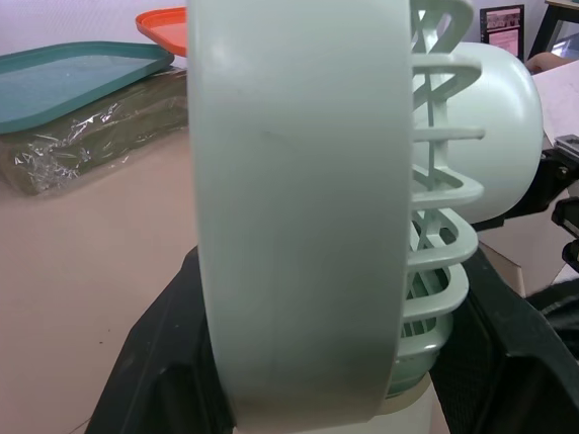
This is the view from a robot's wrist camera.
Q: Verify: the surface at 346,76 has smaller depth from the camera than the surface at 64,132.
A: Yes.
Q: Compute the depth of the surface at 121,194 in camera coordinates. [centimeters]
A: 37.6 cm.
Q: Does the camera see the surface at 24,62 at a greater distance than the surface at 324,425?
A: Yes.
